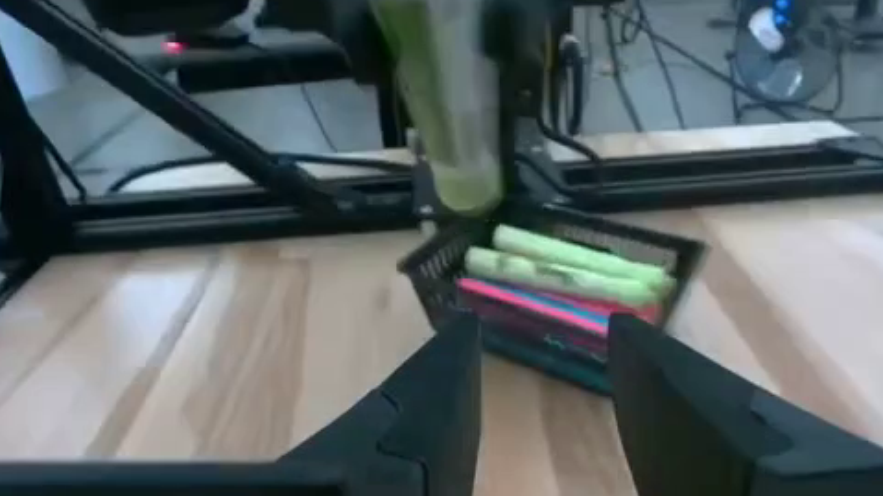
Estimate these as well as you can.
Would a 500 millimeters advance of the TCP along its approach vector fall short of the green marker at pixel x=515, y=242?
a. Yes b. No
b
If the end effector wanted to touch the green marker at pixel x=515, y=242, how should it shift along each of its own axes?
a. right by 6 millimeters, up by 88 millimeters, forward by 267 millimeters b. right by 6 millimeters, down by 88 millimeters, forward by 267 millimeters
b
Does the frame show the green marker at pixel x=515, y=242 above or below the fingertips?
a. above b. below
a
